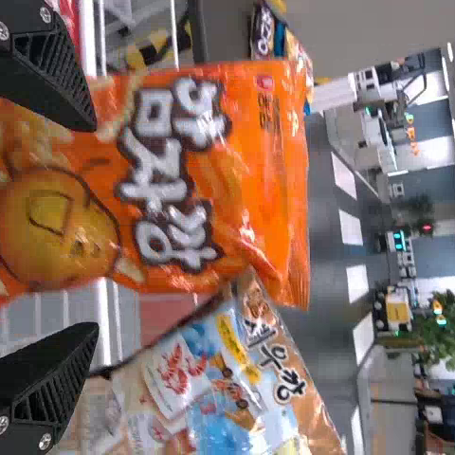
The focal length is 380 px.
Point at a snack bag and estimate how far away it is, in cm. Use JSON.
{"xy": [183, 193], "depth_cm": 22.3}
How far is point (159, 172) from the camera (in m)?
0.223
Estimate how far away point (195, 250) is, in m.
0.226
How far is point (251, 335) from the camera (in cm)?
21.6
